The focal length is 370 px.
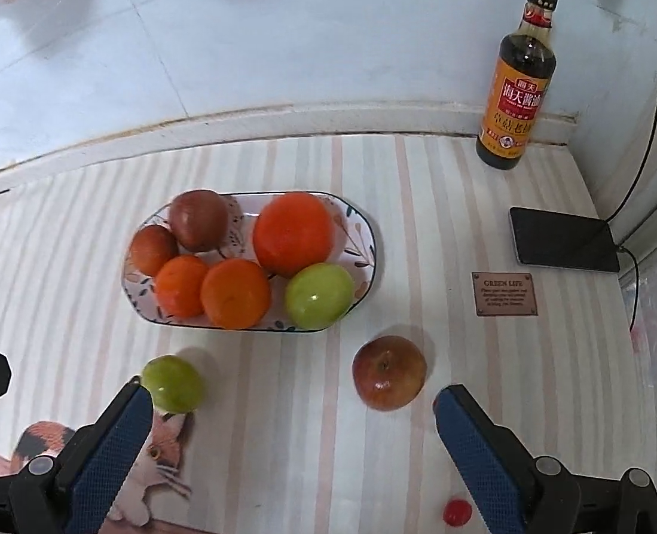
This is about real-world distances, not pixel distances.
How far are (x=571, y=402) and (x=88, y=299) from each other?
1.903ft

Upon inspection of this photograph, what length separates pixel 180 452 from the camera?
12.32 inches

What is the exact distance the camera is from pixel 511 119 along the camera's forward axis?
366 mm

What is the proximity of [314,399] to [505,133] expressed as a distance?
368 mm

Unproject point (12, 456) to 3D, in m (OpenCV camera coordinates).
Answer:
(-0.410, 0.247, 0.301)

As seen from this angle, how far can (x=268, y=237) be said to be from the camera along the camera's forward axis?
32.8cm

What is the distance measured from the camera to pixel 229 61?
383 mm

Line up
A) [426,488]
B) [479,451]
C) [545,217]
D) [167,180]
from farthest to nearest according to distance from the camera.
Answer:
[167,180]
[545,217]
[426,488]
[479,451]

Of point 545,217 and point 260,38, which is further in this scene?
point 545,217

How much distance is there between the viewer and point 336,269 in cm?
31.3

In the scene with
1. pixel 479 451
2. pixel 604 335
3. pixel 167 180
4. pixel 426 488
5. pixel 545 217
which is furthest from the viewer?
pixel 167 180

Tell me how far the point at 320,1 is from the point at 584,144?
43.0 centimetres

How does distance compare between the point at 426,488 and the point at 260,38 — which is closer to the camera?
the point at 426,488

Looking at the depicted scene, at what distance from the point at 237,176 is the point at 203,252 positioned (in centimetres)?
12.5

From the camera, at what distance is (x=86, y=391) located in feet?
1.126

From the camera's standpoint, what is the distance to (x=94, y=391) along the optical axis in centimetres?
34.3

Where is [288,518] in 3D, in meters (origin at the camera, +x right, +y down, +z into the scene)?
(-0.032, 0.231, 0.282)

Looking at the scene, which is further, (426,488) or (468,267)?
(468,267)

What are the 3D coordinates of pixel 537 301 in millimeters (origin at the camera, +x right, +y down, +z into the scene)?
(232, 35, 361)

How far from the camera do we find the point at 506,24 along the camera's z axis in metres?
0.317

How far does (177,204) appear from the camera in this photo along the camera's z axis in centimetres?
36.0

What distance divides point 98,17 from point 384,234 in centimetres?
42.3

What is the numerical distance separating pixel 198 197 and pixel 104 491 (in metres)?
0.333
